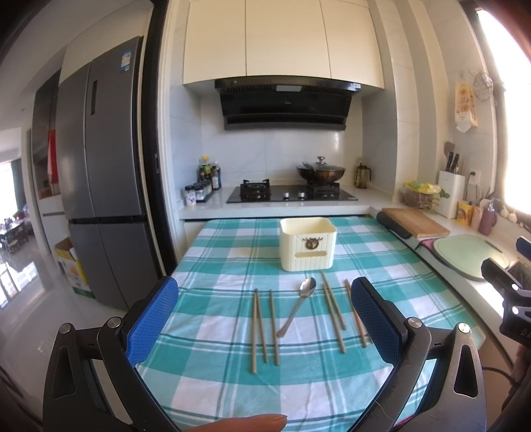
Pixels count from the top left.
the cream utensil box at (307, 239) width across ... 6.5 inches
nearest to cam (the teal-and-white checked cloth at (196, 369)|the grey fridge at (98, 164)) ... The teal-and-white checked cloth
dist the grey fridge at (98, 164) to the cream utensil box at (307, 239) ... 46.3 inches
